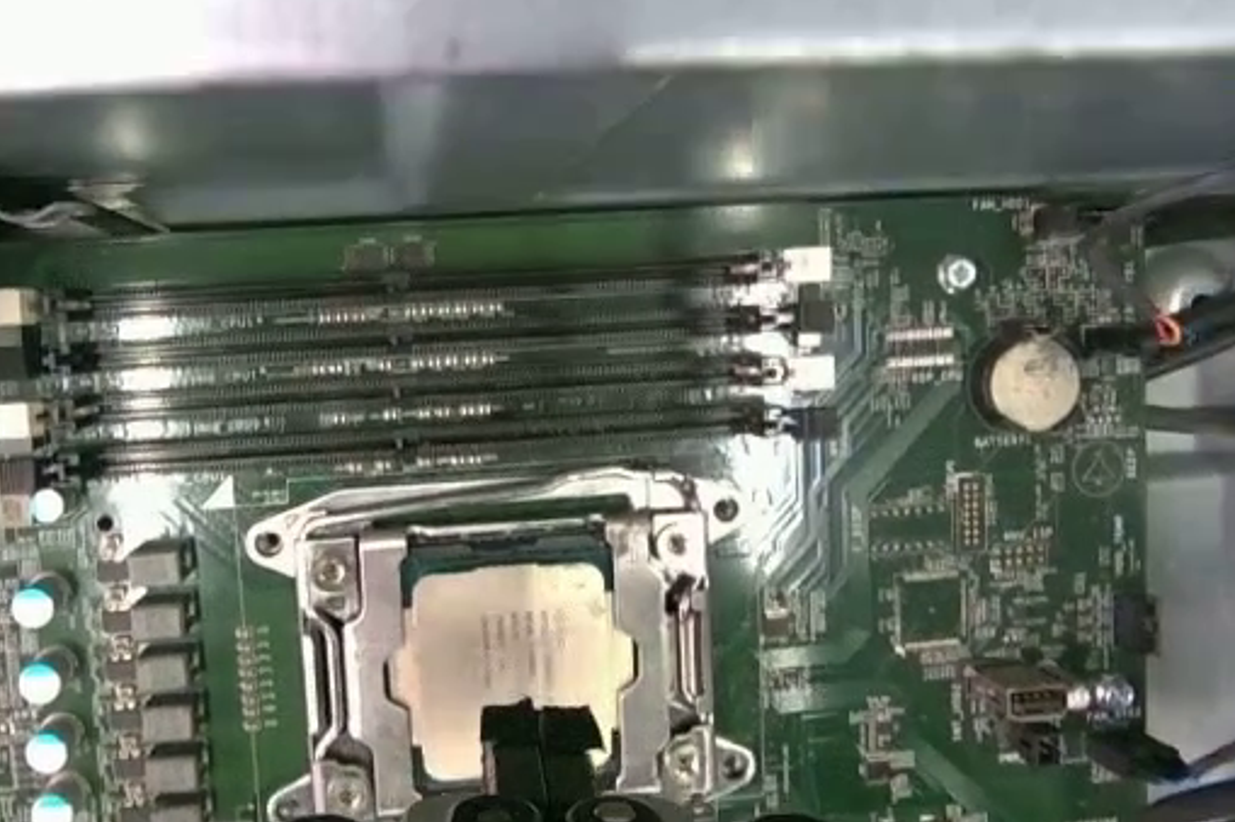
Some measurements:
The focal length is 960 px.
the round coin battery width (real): 2.3 cm
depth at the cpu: 19.5 cm
